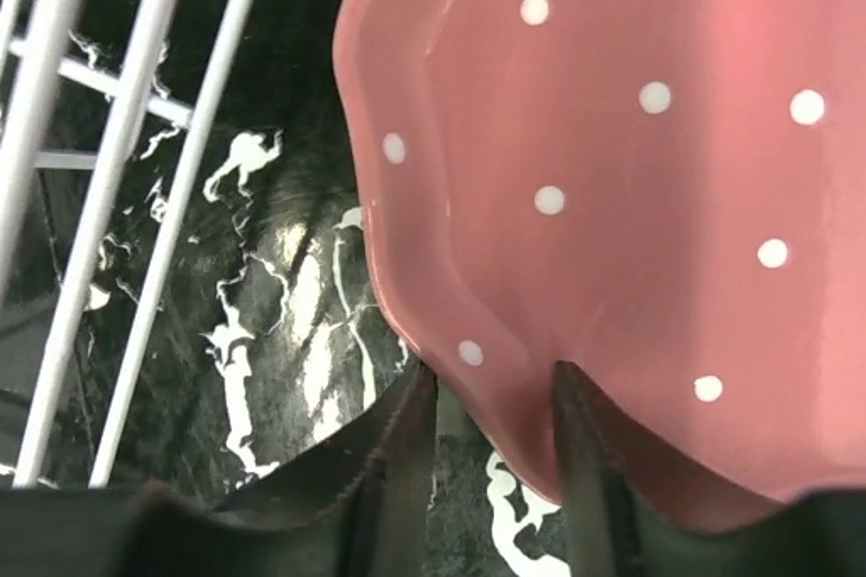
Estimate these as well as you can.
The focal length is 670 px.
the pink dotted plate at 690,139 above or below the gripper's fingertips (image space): above
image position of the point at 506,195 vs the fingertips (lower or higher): higher
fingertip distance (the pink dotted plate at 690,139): 3 in
